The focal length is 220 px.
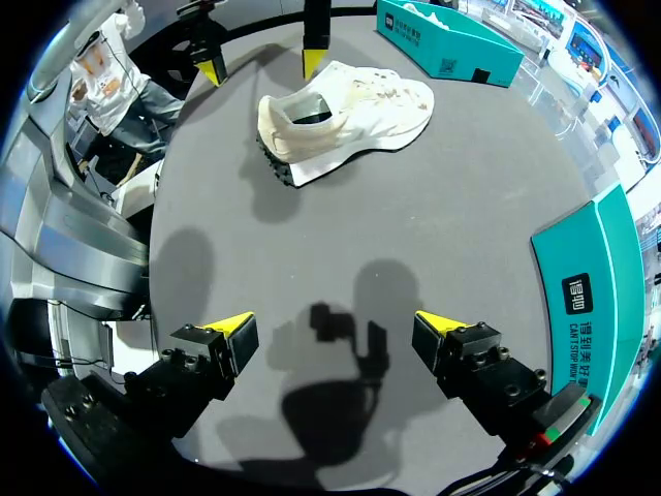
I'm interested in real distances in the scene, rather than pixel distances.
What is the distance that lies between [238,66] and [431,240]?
2.189ft

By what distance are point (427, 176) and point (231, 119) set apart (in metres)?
0.375

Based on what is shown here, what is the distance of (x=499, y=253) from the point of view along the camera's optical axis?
0.799 feet

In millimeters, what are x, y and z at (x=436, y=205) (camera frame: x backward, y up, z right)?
(-272, 44, 136)

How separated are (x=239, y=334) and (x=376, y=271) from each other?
189 mm

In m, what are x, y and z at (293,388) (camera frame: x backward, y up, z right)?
(-0.212, -0.177, -0.049)

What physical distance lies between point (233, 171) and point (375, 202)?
0.734 feet

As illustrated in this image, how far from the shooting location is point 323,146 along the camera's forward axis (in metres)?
0.256

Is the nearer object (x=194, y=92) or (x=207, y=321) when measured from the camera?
(x=207, y=321)

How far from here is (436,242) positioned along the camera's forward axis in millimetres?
256

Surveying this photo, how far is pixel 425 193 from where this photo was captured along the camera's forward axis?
0.911 feet

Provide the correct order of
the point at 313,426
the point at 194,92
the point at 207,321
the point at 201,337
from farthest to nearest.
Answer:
the point at 194,92
the point at 207,321
the point at 313,426
the point at 201,337

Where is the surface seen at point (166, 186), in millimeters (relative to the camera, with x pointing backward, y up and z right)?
(-319, 98, -320)

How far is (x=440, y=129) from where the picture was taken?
315 millimetres

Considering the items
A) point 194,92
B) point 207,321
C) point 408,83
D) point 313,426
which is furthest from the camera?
point 194,92

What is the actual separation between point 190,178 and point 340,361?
372mm

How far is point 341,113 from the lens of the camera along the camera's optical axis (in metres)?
0.222

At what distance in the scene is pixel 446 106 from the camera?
334 millimetres

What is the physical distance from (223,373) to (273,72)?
57.6cm

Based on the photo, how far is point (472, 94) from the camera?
0.350m

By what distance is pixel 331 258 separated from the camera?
25.9cm

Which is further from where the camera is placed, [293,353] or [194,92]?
[194,92]

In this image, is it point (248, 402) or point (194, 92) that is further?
point (194, 92)
